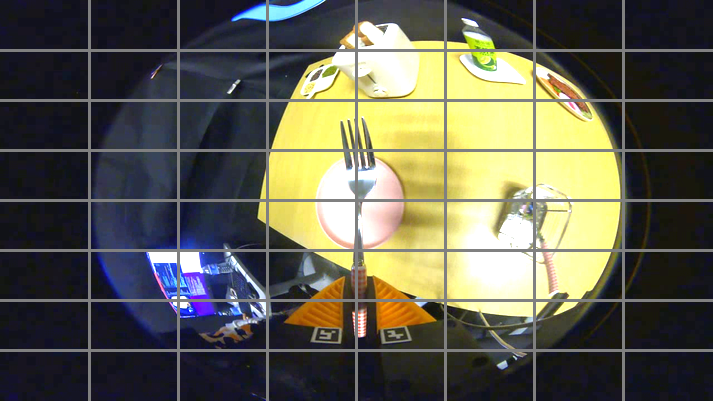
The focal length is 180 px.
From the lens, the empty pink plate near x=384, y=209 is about 0.344 m away.
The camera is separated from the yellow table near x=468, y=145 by 0.264 m.
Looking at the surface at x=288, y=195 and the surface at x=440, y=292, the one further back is the surface at x=288, y=195.
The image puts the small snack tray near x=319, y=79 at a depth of 0.463 m.
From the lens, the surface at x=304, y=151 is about 0.497 m away.
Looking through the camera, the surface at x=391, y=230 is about 0.326 m away.
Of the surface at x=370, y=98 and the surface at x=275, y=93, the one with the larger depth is the surface at x=275, y=93.
